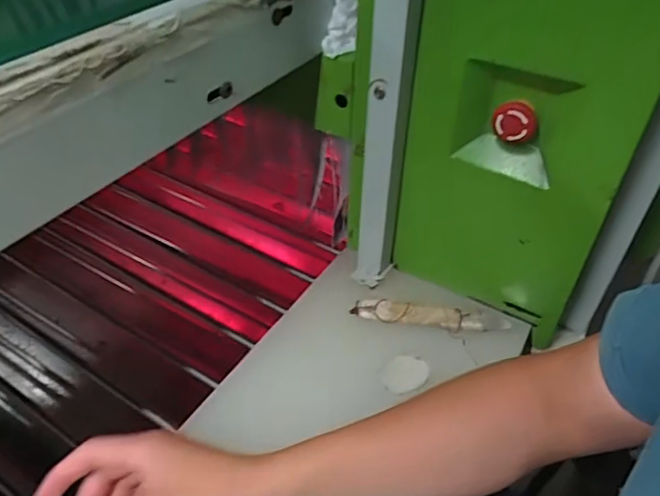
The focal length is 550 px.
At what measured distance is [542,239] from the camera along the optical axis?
0.532m

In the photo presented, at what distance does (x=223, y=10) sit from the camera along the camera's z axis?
0.397 metres

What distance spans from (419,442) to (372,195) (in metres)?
0.254

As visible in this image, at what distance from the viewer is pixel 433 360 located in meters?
0.562

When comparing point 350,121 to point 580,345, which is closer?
point 580,345

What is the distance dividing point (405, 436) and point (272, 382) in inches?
6.44

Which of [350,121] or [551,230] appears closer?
[551,230]

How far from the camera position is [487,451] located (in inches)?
16.60

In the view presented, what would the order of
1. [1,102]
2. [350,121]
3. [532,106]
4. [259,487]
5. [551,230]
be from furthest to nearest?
1. [350,121]
2. [551,230]
3. [532,106]
4. [259,487]
5. [1,102]

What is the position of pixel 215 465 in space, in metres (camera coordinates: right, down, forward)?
(-0.084, 0.158, 0.399)

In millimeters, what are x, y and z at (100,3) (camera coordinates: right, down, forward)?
(-286, -305, 682)

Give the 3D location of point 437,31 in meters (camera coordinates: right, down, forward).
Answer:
(0.096, -0.193, 0.486)

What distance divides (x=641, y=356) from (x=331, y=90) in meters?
0.358

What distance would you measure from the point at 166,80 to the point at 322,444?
0.289 m

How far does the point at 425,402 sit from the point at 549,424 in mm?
95

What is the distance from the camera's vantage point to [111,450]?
15.63 inches

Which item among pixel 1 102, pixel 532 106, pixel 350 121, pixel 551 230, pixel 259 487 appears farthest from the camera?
pixel 350 121

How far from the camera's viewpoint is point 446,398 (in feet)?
1.458

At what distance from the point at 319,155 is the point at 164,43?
0.952 feet

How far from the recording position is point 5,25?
2.768ft

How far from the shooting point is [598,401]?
40.1 centimetres

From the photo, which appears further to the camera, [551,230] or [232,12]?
[551,230]

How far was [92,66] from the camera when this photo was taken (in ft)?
1.073
